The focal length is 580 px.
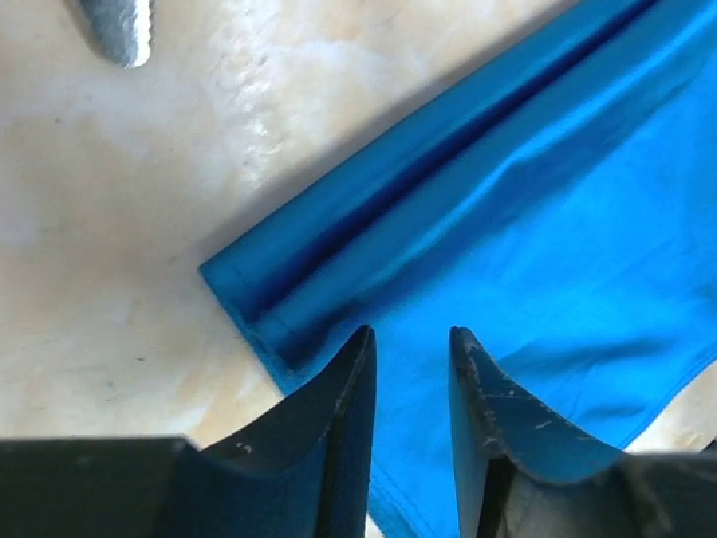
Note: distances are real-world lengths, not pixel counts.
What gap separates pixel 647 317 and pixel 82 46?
266 millimetres

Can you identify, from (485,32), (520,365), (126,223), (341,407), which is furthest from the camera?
(520,365)

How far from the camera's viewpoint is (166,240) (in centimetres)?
13.0

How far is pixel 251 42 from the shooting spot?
0.403 ft

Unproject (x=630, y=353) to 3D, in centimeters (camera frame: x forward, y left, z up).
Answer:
(28.1, -13.8, -4.3)

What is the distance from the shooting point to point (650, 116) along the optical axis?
21.0 centimetres

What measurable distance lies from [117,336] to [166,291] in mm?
14

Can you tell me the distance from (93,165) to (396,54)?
74 mm

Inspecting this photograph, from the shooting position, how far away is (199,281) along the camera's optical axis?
0.138 meters

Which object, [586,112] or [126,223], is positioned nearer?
[126,223]

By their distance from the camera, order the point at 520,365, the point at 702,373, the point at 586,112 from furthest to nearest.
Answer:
the point at 702,373 → the point at 520,365 → the point at 586,112

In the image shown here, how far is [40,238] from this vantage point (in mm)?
116

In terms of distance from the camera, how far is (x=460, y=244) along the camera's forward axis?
179 mm

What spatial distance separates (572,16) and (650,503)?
0.170 m

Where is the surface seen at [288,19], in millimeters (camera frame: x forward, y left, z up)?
(125, 15, 53)

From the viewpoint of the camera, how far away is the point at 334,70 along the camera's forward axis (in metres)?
0.136

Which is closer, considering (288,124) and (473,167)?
(288,124)

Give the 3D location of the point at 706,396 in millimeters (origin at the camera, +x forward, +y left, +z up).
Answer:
(383, -244, -89)

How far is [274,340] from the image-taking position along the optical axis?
0.492ft

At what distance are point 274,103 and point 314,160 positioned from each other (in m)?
0.017

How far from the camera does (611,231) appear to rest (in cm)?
22.8

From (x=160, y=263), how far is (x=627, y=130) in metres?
0.169

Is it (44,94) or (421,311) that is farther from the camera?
(421,311)
